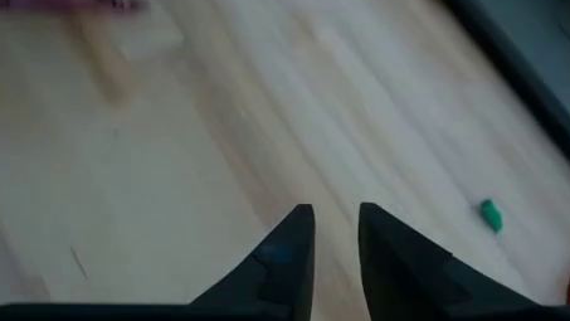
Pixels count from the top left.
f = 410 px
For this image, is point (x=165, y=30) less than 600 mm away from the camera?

Yes

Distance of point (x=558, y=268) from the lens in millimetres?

301 mm

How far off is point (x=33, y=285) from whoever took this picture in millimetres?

188 mm

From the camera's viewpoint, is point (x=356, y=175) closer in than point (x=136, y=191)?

No

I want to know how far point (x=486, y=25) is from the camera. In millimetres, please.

367 mm

